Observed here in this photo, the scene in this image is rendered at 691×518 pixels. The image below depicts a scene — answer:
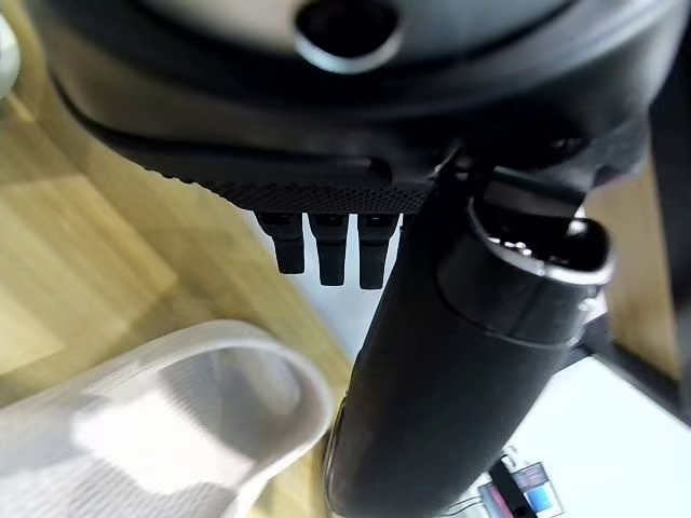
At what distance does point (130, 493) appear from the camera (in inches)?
4.30

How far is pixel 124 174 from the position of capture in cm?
19.8

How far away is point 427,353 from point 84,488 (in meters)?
0.120

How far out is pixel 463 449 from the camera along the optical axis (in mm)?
64

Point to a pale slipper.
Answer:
(139, 420)

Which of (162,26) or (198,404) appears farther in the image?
(198,404)

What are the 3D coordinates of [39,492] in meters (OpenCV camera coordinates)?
(-0.099, 0.068, 0.098)

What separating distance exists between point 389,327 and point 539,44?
47 millimetres

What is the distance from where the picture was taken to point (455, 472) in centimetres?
6.7

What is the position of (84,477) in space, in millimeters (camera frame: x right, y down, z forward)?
(-87, 64, 102)

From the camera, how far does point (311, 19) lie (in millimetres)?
38

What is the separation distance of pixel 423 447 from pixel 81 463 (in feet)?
0.365

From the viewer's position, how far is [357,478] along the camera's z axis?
79 millimetres

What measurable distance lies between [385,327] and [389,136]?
34 millimetres

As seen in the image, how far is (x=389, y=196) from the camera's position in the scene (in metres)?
0.078

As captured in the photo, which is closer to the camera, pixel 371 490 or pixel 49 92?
pixel 371 490

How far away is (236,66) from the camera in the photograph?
0.042m

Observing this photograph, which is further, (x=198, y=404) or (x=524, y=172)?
(x=198, y=404)
